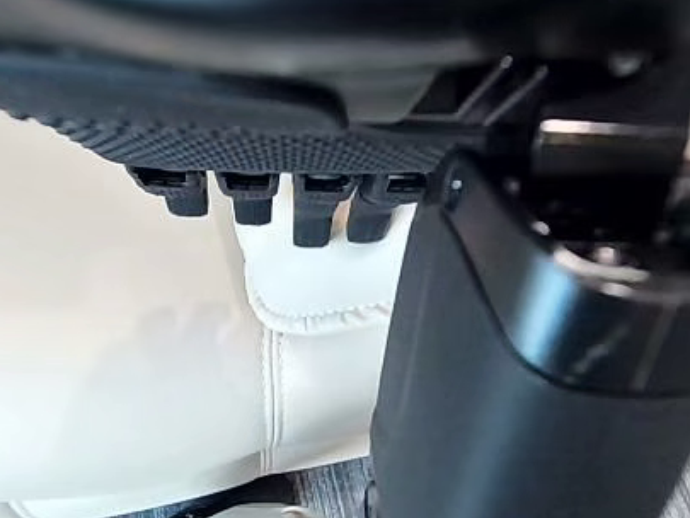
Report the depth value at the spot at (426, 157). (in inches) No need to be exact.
3 inches
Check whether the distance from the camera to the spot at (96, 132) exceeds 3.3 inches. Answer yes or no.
no
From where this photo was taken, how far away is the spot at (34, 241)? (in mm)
225 millimetres
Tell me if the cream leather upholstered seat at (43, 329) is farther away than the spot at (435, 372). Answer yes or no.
yes
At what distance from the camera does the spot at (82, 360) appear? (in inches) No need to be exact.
8 inches
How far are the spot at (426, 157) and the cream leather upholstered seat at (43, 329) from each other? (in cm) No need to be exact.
21 centimetres
